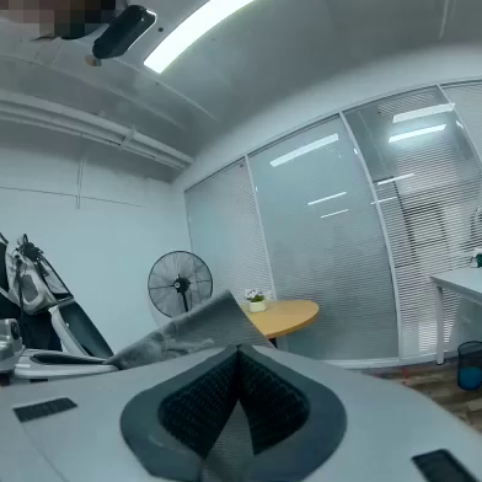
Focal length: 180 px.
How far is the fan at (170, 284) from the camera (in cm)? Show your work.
Real span ≈ 71.8 cm
Opposite edges: (150, 295), (206, 267)
Span in the image = √((206 − 150)² + (295 − 267)²) = 63 px
Distance = focal length × real span / span in the image = 180 × 71.8 / 63 = 205.1 cm
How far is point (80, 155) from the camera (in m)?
1.62
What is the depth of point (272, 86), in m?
1.79
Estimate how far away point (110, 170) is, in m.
1.92
